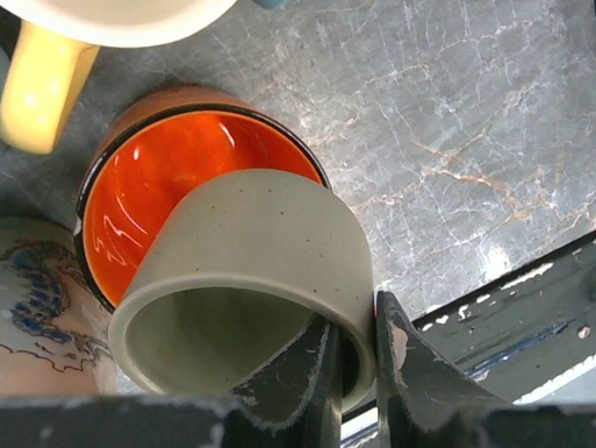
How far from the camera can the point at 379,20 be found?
0.830ft

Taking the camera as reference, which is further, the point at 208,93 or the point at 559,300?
the point at 559,300

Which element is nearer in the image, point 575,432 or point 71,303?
point 575,432

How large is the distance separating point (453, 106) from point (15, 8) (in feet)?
0.716

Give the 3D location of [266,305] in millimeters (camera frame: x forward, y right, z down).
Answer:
(164, -10, 26)

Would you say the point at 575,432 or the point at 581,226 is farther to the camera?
the point at 581,226

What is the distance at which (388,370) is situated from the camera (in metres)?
0.089

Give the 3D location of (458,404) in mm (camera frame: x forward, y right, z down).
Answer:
(68, 23, 26)

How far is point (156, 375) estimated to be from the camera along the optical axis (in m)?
0.137

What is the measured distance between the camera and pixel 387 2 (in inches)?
9.88

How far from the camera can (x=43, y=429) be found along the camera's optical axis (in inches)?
1.39

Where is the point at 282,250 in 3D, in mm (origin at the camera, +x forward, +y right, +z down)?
(115, -3, 6)

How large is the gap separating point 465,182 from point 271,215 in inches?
8.27

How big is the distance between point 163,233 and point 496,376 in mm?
321

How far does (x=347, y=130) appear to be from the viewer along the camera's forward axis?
26.9 cm

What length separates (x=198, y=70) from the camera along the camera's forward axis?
24.0 cm

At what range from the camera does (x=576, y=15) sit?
0.926 ft

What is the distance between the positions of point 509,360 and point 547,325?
0.138 feet

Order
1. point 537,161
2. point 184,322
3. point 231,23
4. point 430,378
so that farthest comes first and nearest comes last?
point 537,161 → point 231,23 → point 184,322 → point 430,378

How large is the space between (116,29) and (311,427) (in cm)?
11.2

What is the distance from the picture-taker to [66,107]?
15.3 cm

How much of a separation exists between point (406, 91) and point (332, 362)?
205 millimetres

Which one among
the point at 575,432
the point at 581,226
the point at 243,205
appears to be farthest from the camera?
the point at 581,226
